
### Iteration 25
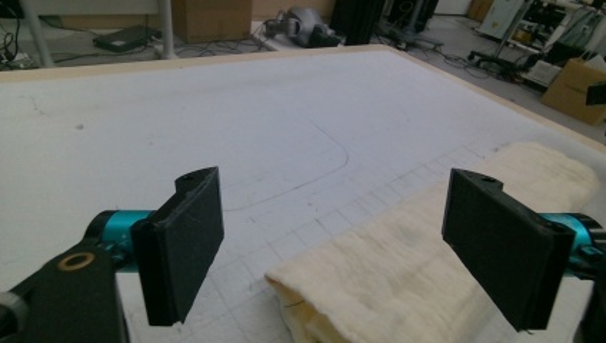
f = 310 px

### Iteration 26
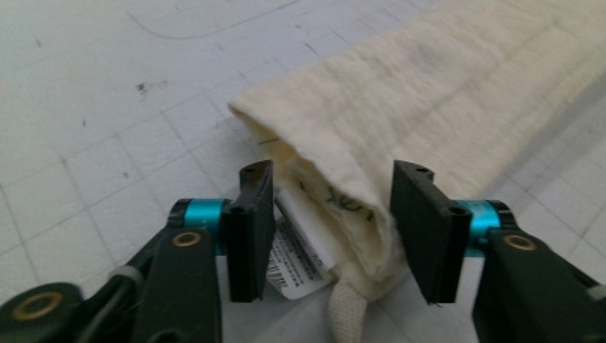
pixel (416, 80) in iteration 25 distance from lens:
48 centimetres
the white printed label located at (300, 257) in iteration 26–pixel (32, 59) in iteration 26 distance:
15 centimetres
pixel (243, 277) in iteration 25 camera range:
17 centimetres
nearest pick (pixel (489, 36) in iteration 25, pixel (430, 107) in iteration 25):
Pixel (430, 107) in iteration 25
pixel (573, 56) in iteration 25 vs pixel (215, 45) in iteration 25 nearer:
Pixel (215, 45) in iteration 25
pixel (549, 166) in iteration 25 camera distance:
27 centimetres
